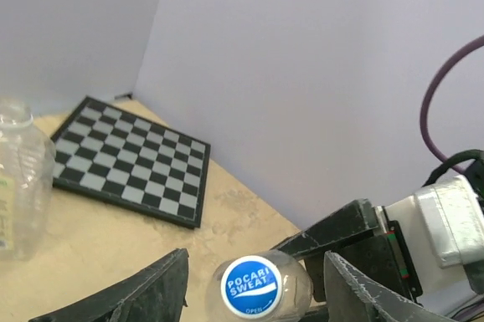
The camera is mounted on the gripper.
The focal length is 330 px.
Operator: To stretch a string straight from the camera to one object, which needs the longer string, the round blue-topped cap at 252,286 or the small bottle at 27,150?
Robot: The small bottle
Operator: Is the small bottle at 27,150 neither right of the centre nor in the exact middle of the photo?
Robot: Yes
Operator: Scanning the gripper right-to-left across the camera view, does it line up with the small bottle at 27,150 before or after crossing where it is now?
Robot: After
